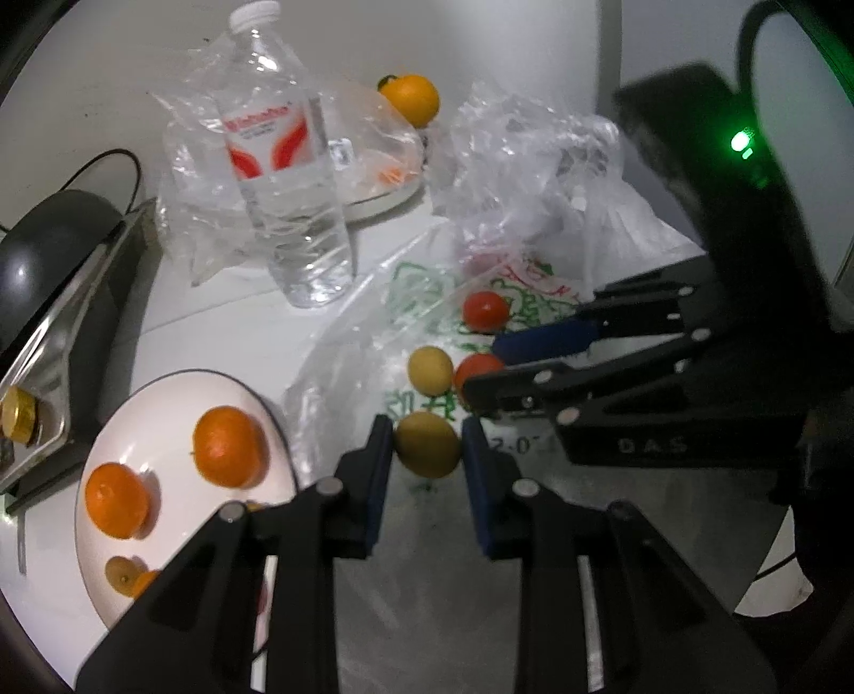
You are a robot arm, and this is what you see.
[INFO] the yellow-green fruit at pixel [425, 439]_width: 2.2 centimeters.
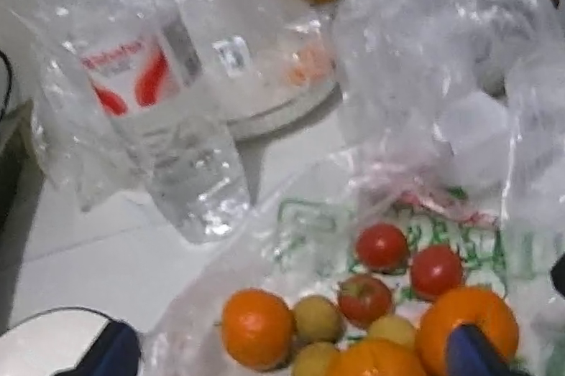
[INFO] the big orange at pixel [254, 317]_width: 3.4 centimeters.
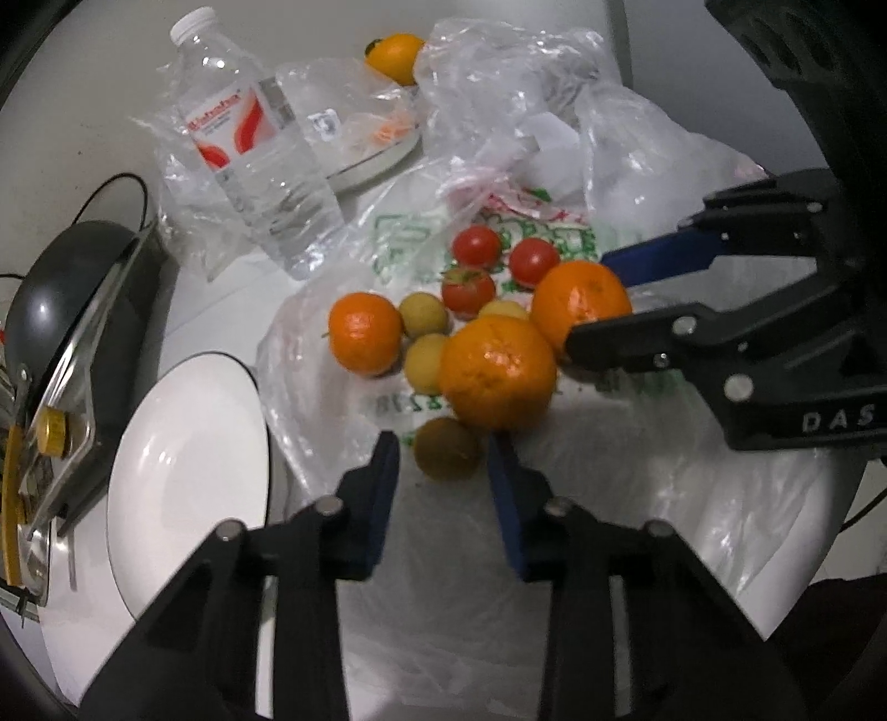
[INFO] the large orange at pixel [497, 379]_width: 4.3 centimeters.
